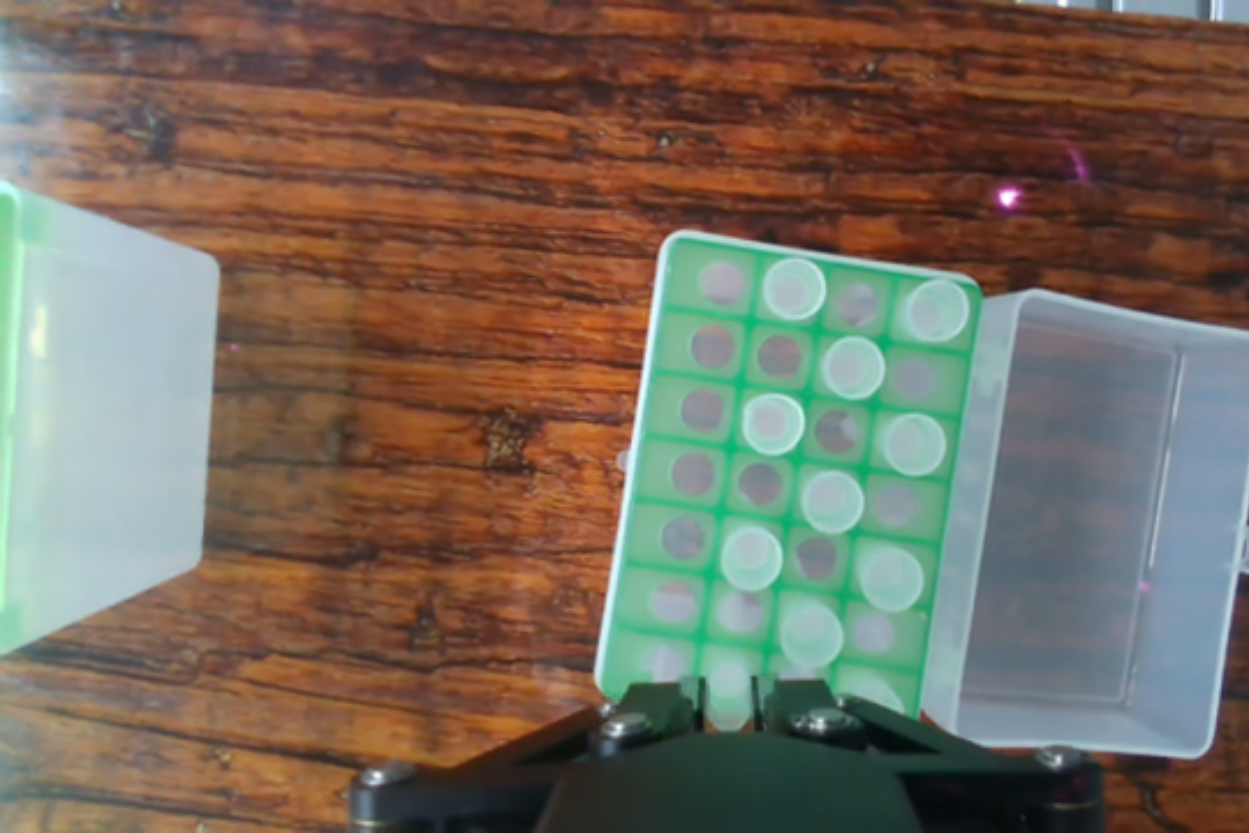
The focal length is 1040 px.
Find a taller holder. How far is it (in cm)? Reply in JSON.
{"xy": [116, 417], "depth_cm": 32.9}
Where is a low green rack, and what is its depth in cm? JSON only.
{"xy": [648, 463], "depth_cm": 27.3}
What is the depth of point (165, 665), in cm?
39.8
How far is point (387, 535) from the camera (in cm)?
40.1
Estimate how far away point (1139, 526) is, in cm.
36.8
